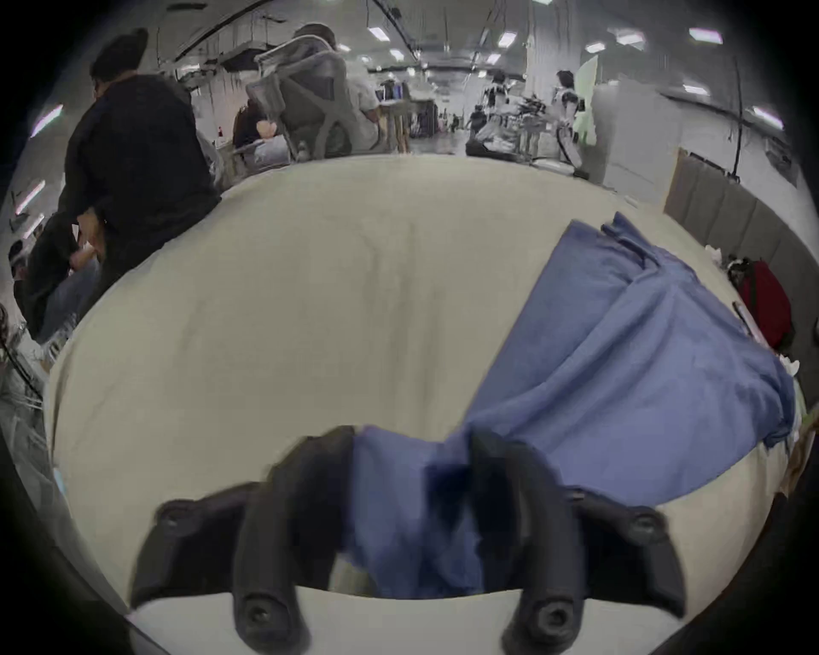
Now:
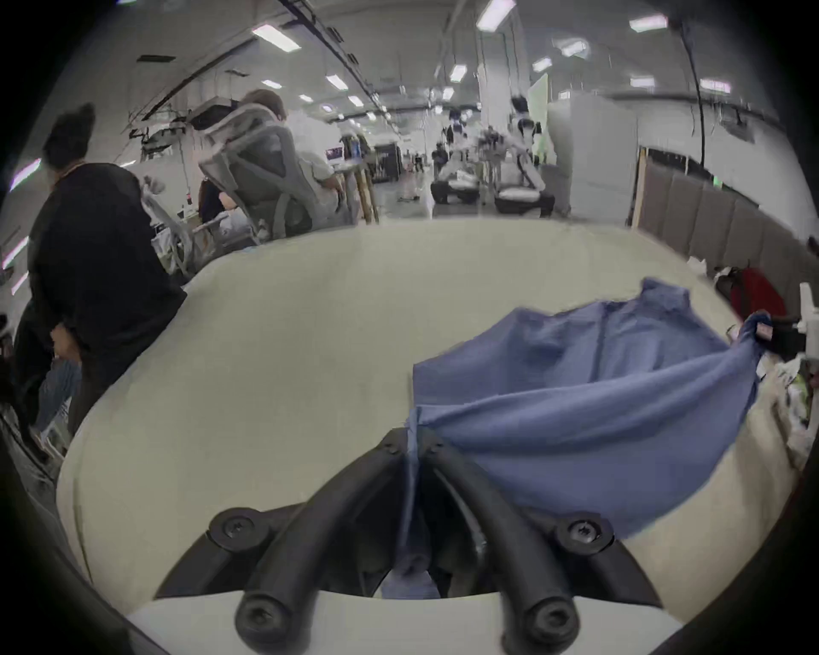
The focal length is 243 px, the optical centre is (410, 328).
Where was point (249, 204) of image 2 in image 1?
[290, 128]
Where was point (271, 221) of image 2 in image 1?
[312, 143]
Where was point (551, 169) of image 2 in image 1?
[590, 148]
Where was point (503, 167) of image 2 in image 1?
[542, 138]
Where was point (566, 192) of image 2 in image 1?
[601, 172]
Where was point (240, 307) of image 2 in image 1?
[285, 193]
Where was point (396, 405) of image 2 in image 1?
[446, 232]
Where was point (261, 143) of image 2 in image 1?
[313, 68]
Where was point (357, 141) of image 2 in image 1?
[399, 85]
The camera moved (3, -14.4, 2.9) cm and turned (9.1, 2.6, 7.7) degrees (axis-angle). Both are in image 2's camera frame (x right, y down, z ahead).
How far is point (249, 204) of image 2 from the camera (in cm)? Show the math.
Same point in image 1: (290, 128)
Lens distortion: too large to triangulate
Depth by eye ≈ 82.4 cm
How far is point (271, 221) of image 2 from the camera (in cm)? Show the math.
Same point in image 1: (312, 143)
Lens distortion: too large to triangulate
Depth by eye ≈ 85.9 cm
